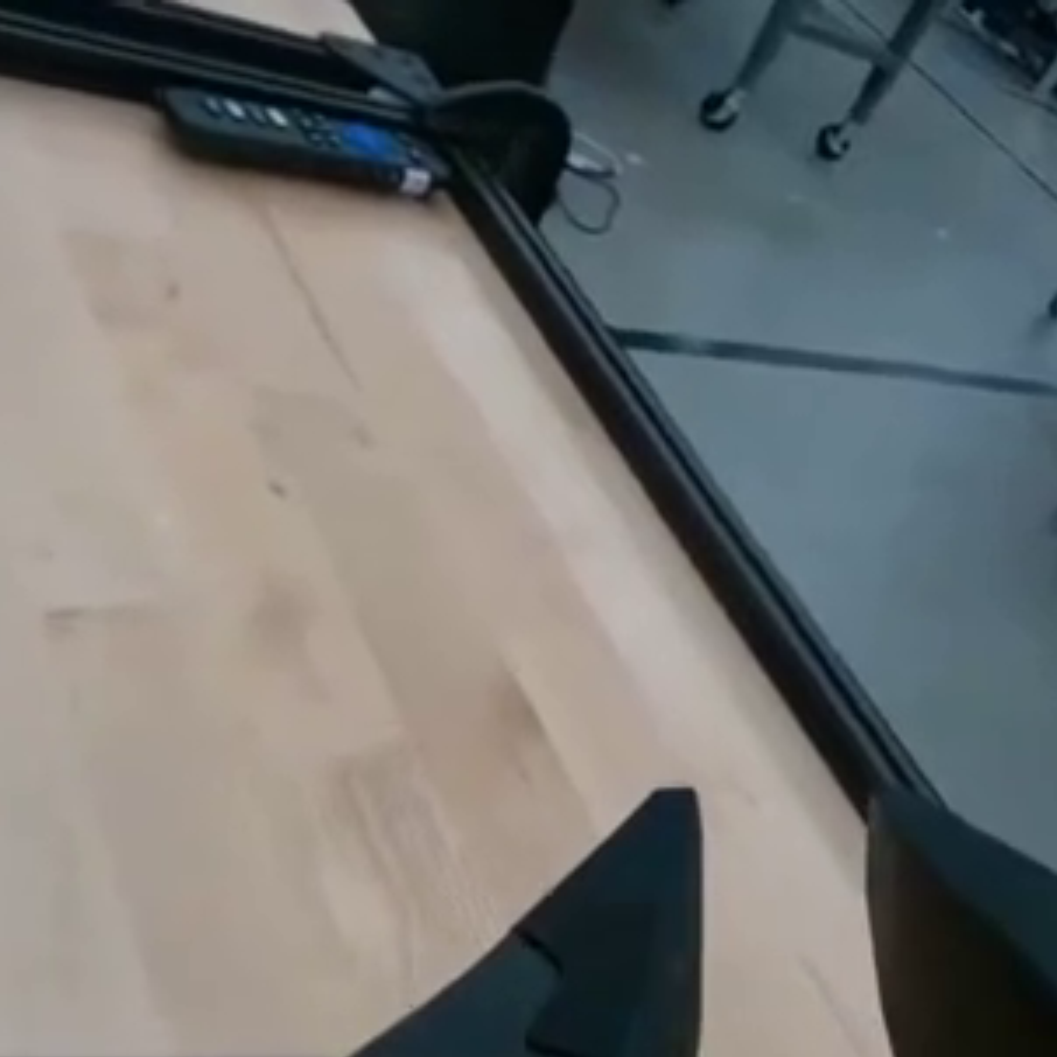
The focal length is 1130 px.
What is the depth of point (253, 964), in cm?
28.3
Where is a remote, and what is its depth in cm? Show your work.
Pixel: (239, 134)
Edge pixels: (165, 118), (439, 170)
Apparent size = sqrt((439 - 165)^2 + (170 - 118)^2) = 279 px
True size: about 13.3 cm
Distance = focal length * true size / apparent size = 1130 * 13.3 / 279 = 53.9 cm
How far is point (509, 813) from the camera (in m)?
0.352
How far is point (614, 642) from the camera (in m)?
0.428
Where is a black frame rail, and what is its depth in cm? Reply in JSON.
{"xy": [99, 57], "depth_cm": 50.4}
